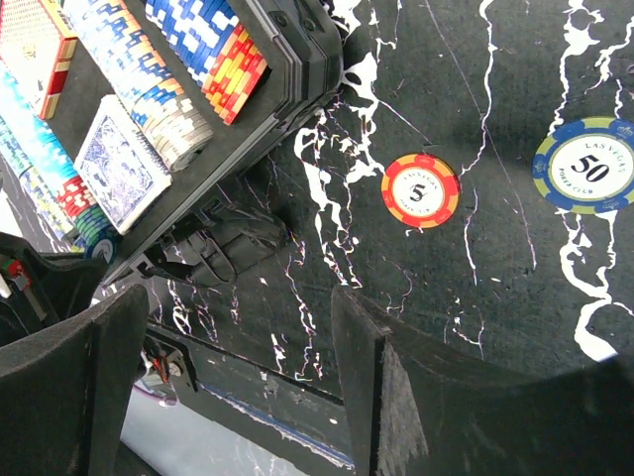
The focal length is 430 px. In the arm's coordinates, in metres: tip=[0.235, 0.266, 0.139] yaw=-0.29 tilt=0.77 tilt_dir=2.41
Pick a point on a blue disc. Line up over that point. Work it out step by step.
Blue disc: at (595, 163)
Going straight down, the gripper lands at: (393, 181)
Error right in the picture ≈ 0.080 m
Error up in the picture ≈ 0.032 m
Picture right, in the arm's axes = (cos(yaw), sin(yaw)) = (cos(-0.29), sin(-0.29)) = (0.958, -0.286)
Picture up, in the arm's axes = (-sin(yaw), cos(yaw)) = (0.286, 0.958)
Move = error right · picture right + error up · picture up = 0.080 · (0.958, -0.286) + 0.032 · (0.286, 0.958) = (0.086, 0.008) m
New position = tip + move = (0.235, 0.266) + (0.086, 0.008) = (0.321, 0.274) m
Length of the move = √(0.086² + 0.008²) = 0.086 m
Lined up before moving (within 0.02 m)? 0.086 ≥ 0.02, so no
